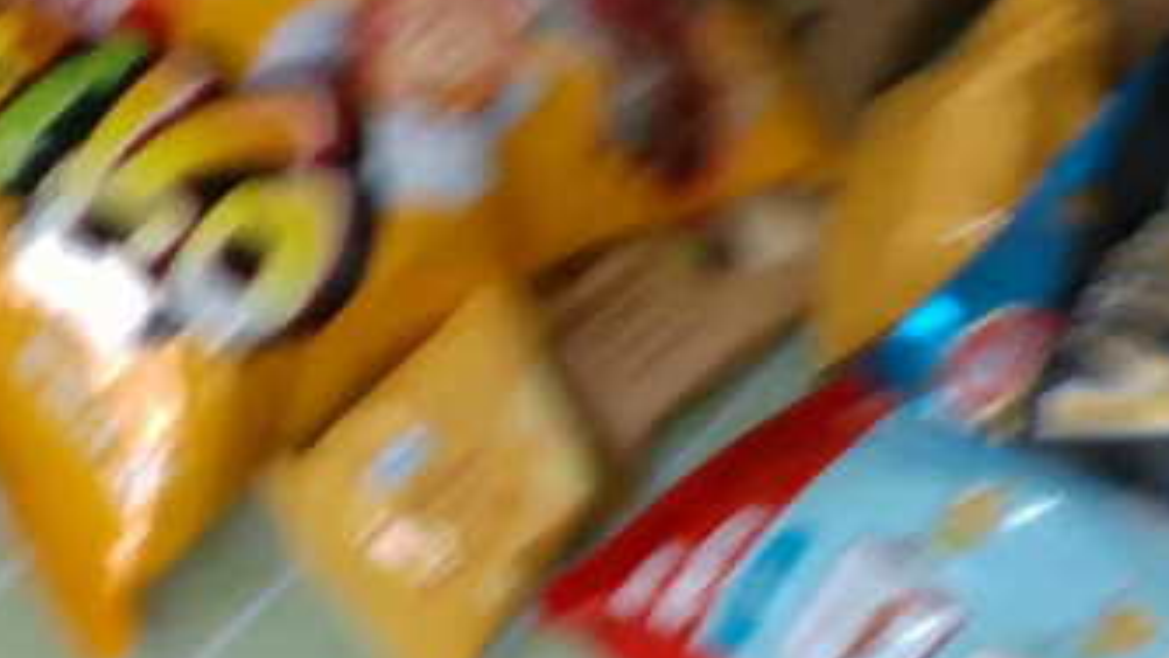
What does the small orange snack packet at (x=449, y=484) measure across? A rough figure will do. Reply in plain English.
The small orange snack packet at (x=449, y=484) has a width of 8 centimetres.
Can you estimate how far the small orange snack packet at (x=449, y=484) is from the shrimp cracker bag at (x=390, y=54)? A rough figure will do. Reply in plain English.
The actual distance between the shrimp cracker bag at (x=390, y=54) and the small orange snack packet at (x=449, y=484) is close to 10 centimetres.
